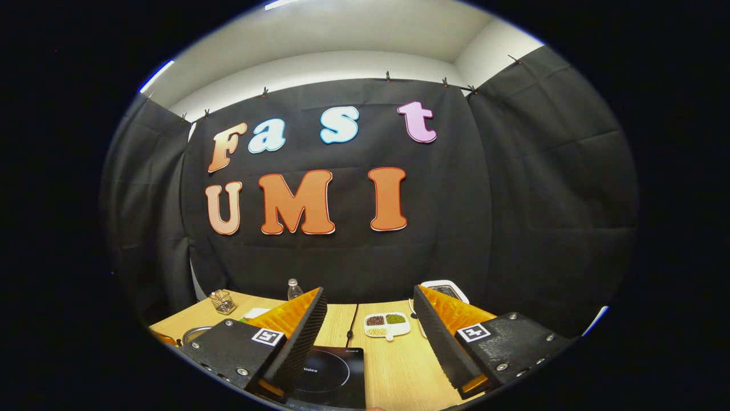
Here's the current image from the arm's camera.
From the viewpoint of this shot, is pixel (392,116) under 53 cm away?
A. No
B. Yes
A
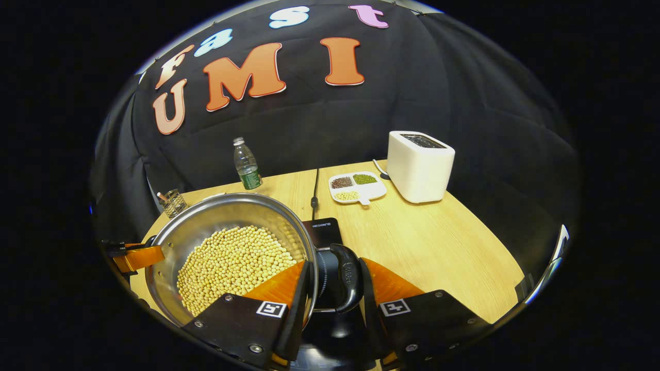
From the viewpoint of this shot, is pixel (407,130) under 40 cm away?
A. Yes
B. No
B
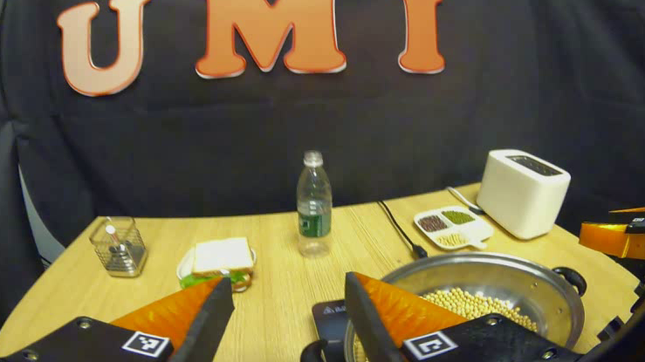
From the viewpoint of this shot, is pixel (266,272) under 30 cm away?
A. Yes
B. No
B
